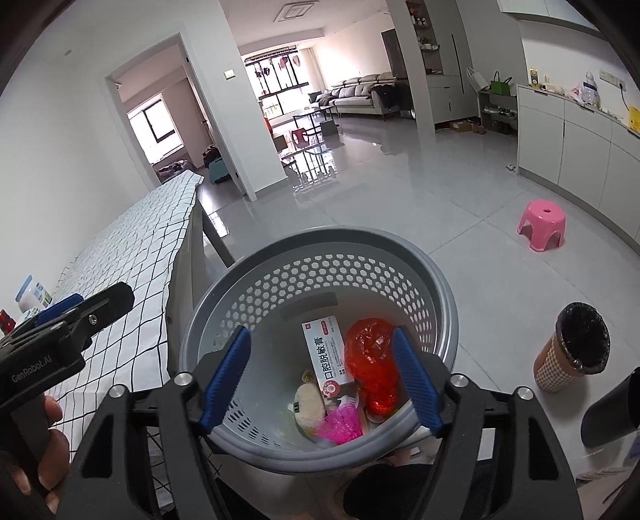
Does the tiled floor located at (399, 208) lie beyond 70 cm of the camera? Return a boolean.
true
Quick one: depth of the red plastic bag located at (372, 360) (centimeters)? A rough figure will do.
30 cm
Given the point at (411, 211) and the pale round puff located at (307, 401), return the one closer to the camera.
the pale round puff located at (307, 401)
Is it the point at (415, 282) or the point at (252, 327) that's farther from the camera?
the point at (252, 327)
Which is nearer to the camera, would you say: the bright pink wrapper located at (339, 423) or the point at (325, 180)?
the bright pink wrapper located at (339, 423)
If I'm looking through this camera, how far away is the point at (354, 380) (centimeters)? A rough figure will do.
32 cm
